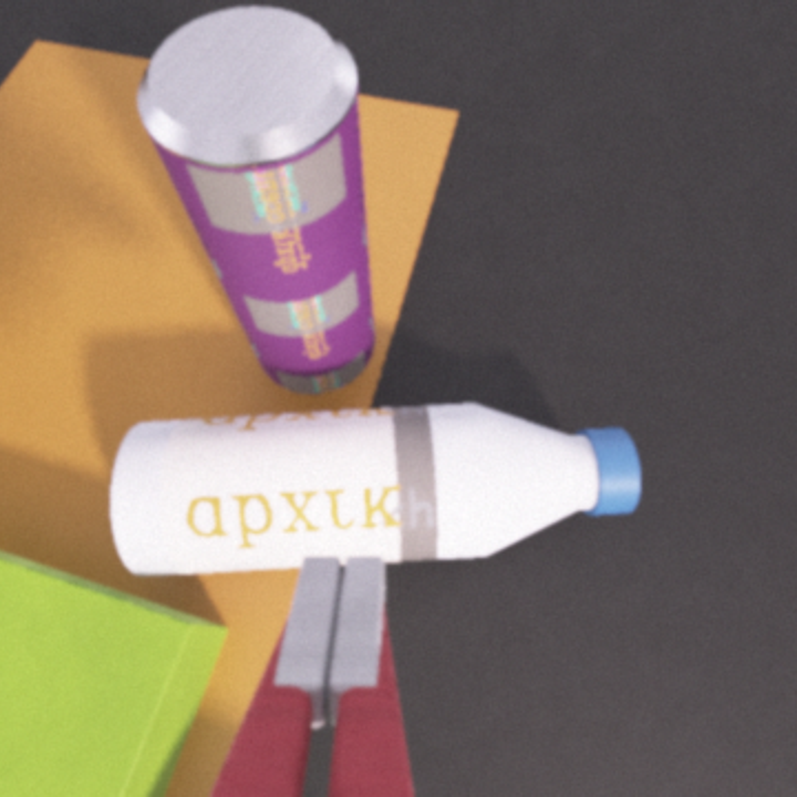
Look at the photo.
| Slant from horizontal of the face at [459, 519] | 44° |
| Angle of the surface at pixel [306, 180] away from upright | 0° |
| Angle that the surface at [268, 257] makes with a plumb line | 0° |
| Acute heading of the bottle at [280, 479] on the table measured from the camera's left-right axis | 4° |
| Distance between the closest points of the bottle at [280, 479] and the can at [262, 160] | 2.0 centimetres |
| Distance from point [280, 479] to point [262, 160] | 9.3 centimetres |
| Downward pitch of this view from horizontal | 66° |
